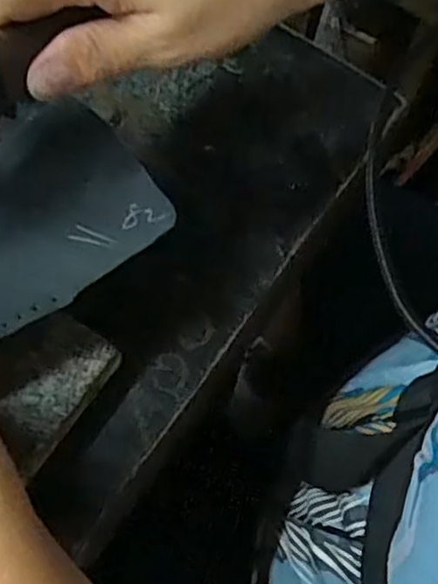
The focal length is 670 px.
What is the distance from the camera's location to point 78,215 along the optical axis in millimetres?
294

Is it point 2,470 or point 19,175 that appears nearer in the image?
point 2,470

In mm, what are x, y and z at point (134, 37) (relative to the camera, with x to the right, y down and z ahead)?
(-32, -93, 260)

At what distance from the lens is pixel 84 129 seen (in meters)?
0.31

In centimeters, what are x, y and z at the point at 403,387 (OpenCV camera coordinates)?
(9.8, 5.2, 36.3)

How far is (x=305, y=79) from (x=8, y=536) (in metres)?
0.28

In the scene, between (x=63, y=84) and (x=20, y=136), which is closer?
(x=63, y=84)

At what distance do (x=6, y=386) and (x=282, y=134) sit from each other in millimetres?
195

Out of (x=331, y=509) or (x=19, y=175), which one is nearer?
(x=19, y=175)

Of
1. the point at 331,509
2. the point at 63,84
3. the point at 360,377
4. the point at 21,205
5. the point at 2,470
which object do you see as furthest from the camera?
the point at 360,377

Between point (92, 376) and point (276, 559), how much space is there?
180 mm

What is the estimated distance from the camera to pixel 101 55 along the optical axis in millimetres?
262

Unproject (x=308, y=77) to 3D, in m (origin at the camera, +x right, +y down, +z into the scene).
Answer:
(0.047, -0.114, 0.382)

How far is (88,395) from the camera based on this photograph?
0.29 metres

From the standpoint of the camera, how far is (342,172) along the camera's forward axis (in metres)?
0.36

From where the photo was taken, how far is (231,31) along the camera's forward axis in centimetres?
26.2

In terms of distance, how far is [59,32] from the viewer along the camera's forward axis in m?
0.26

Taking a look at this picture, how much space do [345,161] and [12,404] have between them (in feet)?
0.68

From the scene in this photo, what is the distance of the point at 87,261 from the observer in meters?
0.28

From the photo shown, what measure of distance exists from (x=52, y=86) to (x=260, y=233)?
12.7 cm

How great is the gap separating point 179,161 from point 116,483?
16.8 centimetres

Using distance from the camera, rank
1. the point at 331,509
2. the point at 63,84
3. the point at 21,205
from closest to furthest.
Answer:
the point at 63,84 → the point at 21,205 → the point at 331,509

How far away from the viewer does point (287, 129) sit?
0.37m
